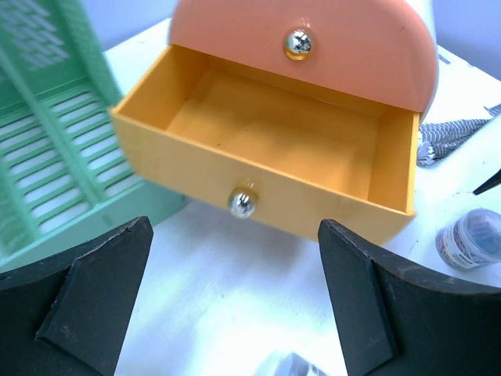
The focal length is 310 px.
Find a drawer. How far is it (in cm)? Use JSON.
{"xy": [209, 125], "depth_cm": 31.1}
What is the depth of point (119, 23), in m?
0.505
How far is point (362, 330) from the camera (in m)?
0.095
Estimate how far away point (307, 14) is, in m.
0.207
